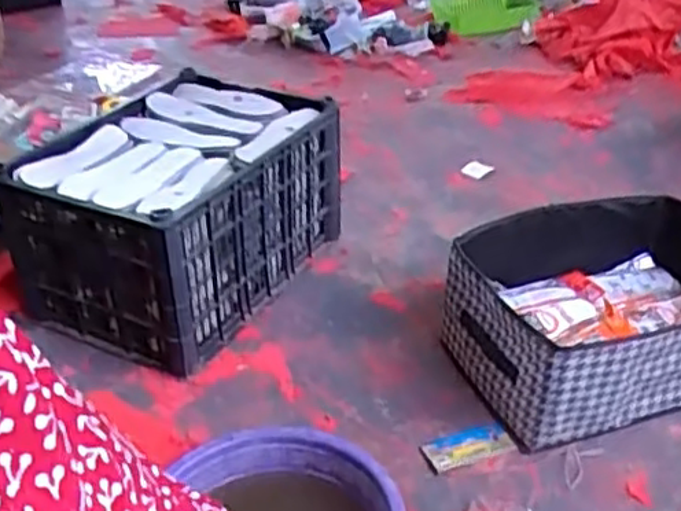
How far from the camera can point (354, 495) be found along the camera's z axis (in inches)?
39.15

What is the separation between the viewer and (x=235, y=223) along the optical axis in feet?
4.425

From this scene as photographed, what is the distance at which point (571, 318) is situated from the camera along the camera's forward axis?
128.0cm

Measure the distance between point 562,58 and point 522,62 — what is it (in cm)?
11.8

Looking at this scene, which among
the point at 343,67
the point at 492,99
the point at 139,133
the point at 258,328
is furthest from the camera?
the point at 343,67

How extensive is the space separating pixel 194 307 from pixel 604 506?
2.177ft

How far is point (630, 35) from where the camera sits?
236.8cm

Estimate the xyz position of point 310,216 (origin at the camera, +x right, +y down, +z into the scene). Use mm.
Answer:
(-56, -74, 1551)

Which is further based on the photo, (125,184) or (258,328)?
(258,328)

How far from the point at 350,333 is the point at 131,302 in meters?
0.400

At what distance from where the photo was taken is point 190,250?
4.049ft

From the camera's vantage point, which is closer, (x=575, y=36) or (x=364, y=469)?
(x=364, y=469)

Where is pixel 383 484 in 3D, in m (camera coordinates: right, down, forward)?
(0.050, 0.264, 0.953)

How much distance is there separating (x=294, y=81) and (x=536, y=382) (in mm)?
1755

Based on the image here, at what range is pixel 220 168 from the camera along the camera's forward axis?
4.406 ft

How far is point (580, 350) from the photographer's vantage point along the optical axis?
3.355 ft

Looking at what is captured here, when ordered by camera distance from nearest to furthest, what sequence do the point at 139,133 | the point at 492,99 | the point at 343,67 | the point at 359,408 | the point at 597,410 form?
the point at 597,410
the point at 359,408
the point at 139,133
the point at 492,99
the point at 343,67

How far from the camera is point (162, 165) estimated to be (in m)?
1.340

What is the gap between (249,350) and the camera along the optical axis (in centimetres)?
135.6

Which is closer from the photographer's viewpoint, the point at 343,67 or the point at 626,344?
the point at 626,344

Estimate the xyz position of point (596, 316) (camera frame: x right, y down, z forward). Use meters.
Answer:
(0.400, 0.096, 1.284)

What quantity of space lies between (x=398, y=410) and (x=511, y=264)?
1.040 ft

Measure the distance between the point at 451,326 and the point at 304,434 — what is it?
0.357m
